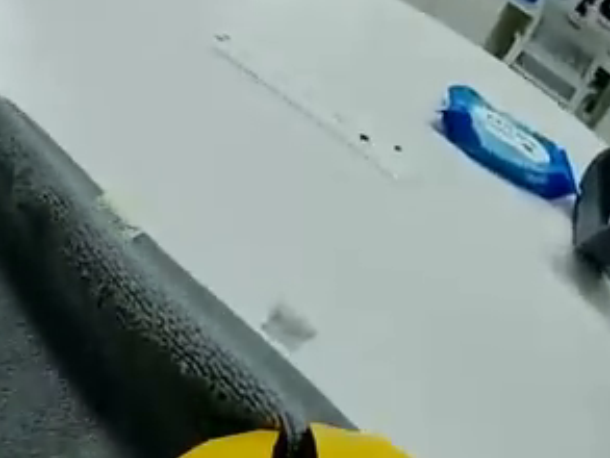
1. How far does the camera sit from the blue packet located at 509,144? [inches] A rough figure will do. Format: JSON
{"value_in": 17}
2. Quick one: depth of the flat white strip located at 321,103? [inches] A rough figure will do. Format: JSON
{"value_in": 16}
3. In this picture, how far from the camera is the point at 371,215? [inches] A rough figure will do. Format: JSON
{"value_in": 12}
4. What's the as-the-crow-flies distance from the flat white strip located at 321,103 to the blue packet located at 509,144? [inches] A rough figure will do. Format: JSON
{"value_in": 8}
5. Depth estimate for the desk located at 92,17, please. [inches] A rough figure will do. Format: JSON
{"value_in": 16}
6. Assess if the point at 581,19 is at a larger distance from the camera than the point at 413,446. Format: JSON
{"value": true}
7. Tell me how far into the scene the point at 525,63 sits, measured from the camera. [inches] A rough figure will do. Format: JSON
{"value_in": 84}
